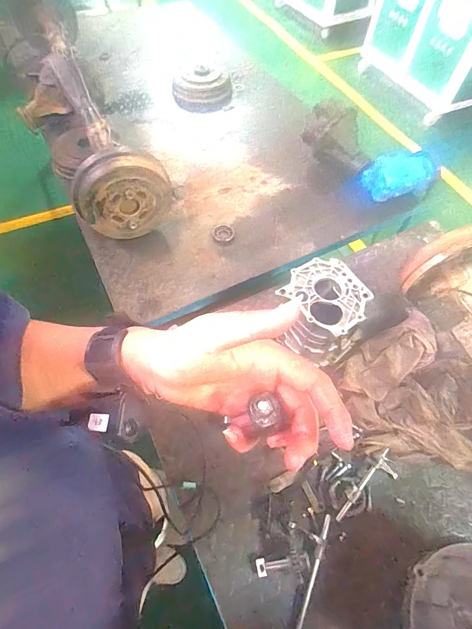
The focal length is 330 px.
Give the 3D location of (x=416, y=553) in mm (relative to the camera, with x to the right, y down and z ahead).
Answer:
(348, 463, 644)

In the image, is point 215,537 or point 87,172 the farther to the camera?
point 87,172

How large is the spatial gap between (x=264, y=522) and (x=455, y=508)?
38.6cm

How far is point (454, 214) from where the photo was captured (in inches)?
43.55

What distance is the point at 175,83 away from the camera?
1347 mm

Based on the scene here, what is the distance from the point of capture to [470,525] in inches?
25.84

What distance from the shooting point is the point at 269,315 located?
0.206m

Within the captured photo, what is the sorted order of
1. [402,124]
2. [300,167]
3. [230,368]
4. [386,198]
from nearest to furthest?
[230,368] < [386,198] < [300,167] < [402,124]

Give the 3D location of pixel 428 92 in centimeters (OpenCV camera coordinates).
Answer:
(113.2, -131.0, 196.4)

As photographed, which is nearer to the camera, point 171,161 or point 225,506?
point 225,506

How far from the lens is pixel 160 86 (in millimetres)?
1356

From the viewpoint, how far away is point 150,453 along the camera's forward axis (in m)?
0.708

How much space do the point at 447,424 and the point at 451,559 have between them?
0.794 ft

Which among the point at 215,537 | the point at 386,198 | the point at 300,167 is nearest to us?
the point at 215,537

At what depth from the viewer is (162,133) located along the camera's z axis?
1.309 metres

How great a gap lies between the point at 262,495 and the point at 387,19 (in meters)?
2.573

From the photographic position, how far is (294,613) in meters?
0.582

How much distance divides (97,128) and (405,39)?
193.9cm

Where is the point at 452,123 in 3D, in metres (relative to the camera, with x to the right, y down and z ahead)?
(1.251, -1.105, 1.923)

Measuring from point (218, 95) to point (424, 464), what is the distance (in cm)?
143.7

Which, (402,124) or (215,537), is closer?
(215,537)

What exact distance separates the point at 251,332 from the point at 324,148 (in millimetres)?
1063

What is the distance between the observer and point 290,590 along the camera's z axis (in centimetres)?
59.3
